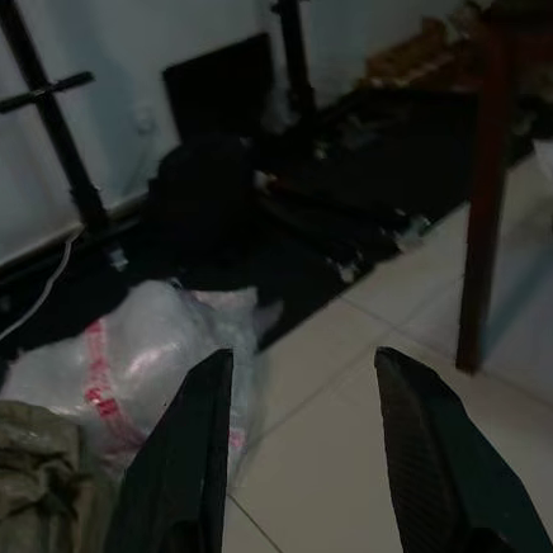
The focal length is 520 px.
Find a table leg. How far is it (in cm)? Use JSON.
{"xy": [496, 98], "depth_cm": 67.2}
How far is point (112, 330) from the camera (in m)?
0.964
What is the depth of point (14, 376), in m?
0.926
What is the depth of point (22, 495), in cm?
59.9
